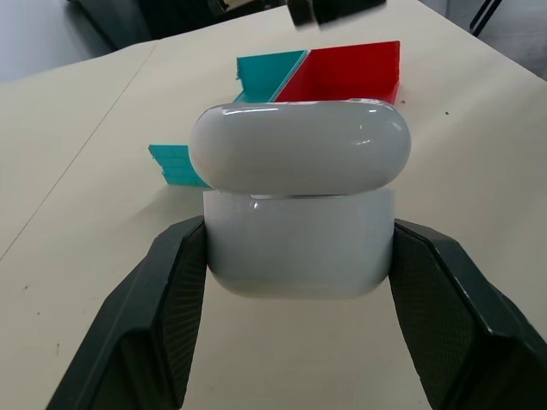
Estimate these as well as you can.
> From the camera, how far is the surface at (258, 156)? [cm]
Roughly 7.8 centimeters from the viewpoint.
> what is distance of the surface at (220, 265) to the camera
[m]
Roughly 0.090 meters.
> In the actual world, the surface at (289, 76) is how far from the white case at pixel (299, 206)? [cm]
approx 25.9 centimeters
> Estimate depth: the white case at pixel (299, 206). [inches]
Estimated at 3.2 inches.
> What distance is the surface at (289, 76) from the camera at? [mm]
Its depth is about 312 millimeters.
